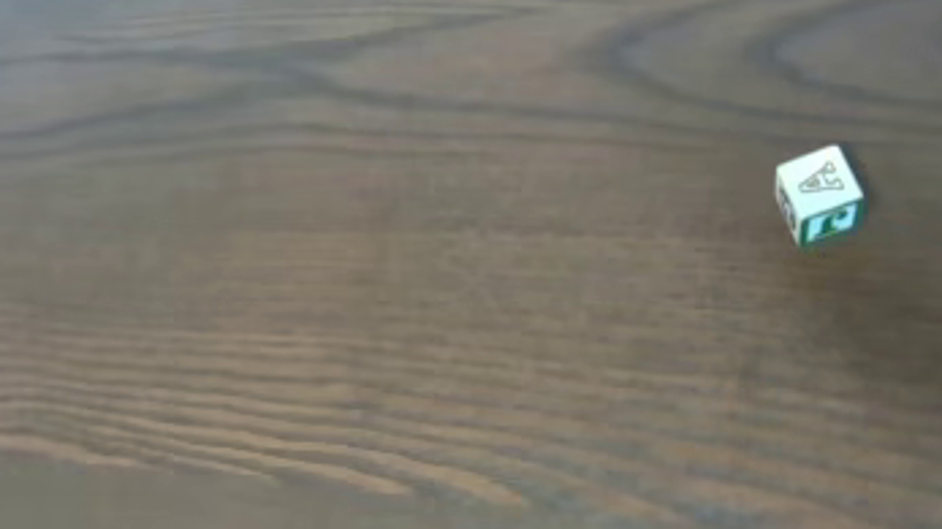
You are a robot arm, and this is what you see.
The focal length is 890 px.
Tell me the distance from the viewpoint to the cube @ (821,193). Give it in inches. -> The camera is 15.6 inches from the cube @ (821,193).
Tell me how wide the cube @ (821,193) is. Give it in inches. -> Looks like 1.3 inches.
